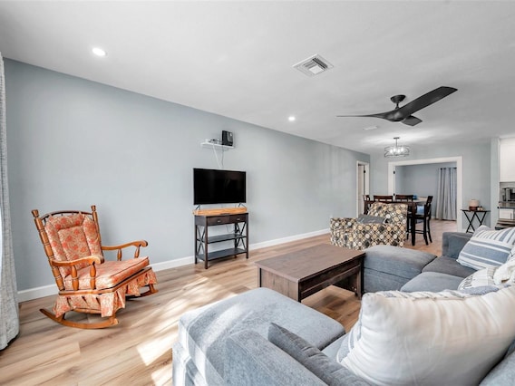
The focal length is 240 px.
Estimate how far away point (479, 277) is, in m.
1.293
